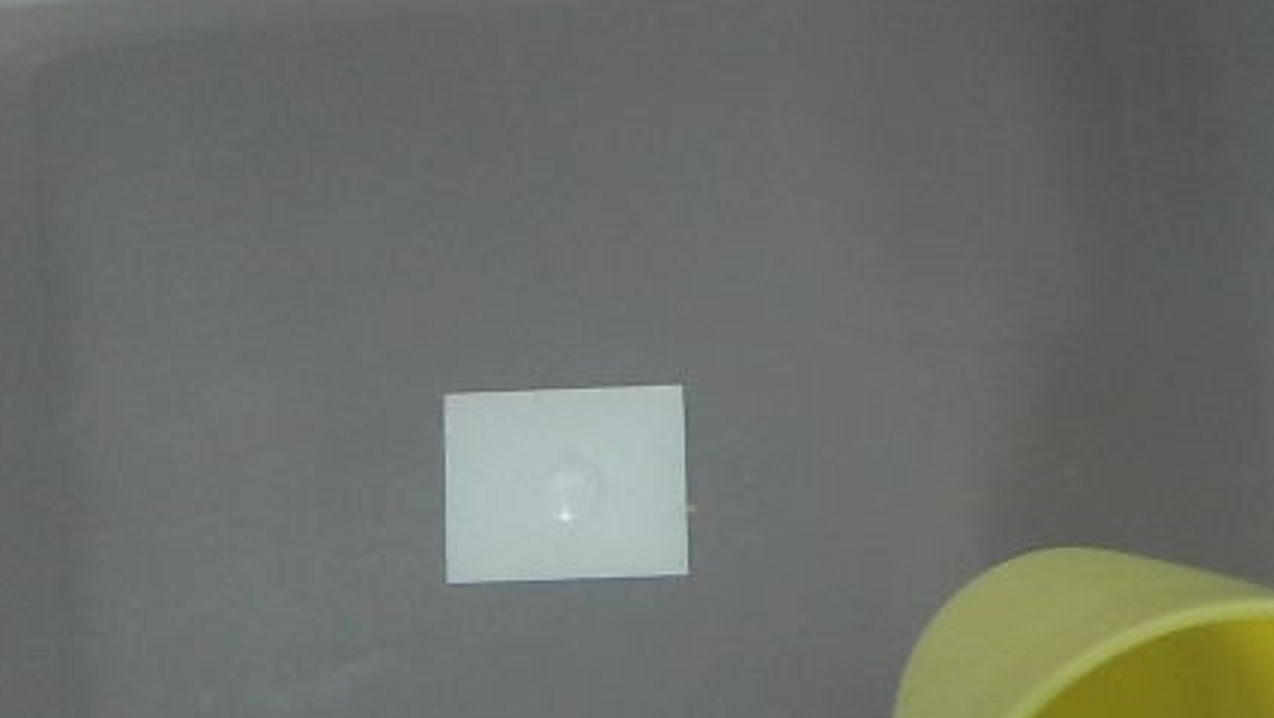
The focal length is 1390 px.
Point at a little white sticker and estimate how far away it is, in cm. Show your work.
Location: (560, 477)
Edges: (447, 488), (686, 480)
Size in the image = sqrt((686 - 447)**2 + (488 - 480)**2) = 239 px
True size ~ 4.5 cm
Depth = focal length * true size / size in the image = 1390 * 4.5 / 239 = 26.2 cm
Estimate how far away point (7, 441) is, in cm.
26.4
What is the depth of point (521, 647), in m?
0.256
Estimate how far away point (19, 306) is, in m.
0.266
